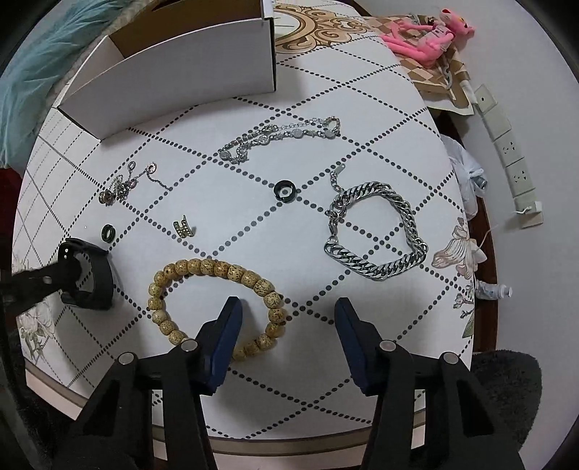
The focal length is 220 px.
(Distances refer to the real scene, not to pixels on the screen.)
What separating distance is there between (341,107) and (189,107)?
123mm

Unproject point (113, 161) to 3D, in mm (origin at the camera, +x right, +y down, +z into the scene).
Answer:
(-152, -74, 140)

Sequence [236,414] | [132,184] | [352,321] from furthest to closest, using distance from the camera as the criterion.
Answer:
1. [132,184]
2. [236,414]
3. [352,321]

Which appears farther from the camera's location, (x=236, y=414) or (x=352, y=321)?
(x=236, y=414)

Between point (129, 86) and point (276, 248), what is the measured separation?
16.4cm

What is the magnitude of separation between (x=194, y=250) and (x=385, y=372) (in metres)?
0.120

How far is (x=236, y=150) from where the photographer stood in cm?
13.9

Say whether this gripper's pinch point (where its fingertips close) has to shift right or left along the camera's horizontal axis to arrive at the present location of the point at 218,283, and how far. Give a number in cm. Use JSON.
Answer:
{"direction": "left", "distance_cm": 4.3}

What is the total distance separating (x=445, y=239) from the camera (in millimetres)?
130

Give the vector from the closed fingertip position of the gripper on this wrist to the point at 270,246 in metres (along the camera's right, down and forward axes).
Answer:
(-0.011, -0.036, 0.001)

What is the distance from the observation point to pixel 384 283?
0.127 m

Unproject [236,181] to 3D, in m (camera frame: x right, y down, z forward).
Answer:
(-0.033, -0.041, 0.136)

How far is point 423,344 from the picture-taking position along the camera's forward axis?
0.121 metres

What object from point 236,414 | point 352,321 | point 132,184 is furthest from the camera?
point 132,184

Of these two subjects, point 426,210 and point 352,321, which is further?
point 426,210

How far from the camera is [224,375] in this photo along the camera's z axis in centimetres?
7.4

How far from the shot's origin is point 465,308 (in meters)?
0.123

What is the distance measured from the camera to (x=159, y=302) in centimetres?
12.3

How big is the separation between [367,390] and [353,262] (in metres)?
0.078

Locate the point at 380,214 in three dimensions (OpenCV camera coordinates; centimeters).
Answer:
(5.9, -2.0, 13.3)

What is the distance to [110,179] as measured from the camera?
13.7 centimetres

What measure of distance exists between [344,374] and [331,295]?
0.174ft

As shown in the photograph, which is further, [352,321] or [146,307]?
[146,307]

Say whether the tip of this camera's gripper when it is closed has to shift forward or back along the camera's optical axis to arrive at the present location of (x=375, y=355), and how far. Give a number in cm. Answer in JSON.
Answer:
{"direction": "back", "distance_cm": 5.8}

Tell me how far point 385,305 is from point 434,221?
0.069m

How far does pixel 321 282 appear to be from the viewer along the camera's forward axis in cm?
12.7

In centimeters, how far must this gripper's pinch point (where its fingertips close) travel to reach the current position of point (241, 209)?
6.6
